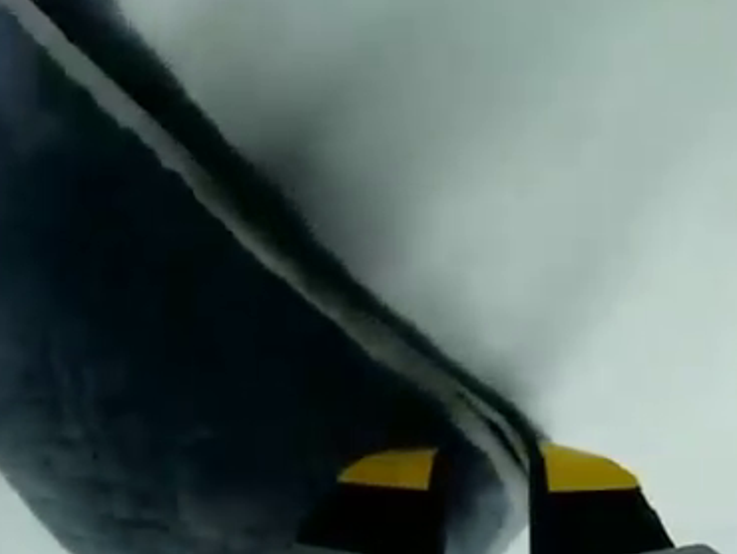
camera range to the spot at pixel (202, 517): 12.7 cm
the spot at pixel (216, 78) camera distance: 11.4 cm
true distance the spot at pixel (325, 323) to the spot at pixel (136, 343): 6.3 cm
the spot at pixel (222, 411) camera range: 12.2 cm
distance from the spot at pixel (216, 78) to the spot at pixel (614, 451): 19.1 cm
the spot at pixel (136, 343) depth value: 11.8 cm
